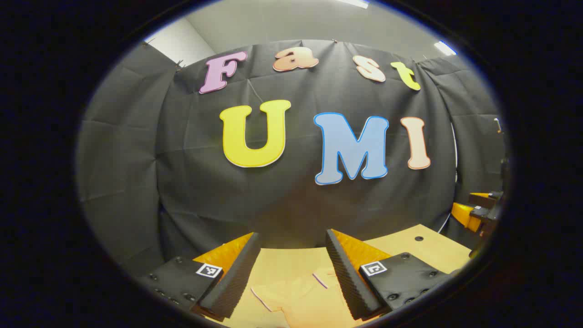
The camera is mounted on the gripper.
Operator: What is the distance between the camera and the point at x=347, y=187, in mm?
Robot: 610
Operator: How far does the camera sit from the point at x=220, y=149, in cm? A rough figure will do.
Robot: 62
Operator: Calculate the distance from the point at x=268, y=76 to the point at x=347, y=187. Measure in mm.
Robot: 736
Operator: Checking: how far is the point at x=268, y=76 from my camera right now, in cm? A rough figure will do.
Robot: 62
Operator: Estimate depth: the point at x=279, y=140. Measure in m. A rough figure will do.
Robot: 0.61
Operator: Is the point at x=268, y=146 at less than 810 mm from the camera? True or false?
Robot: True
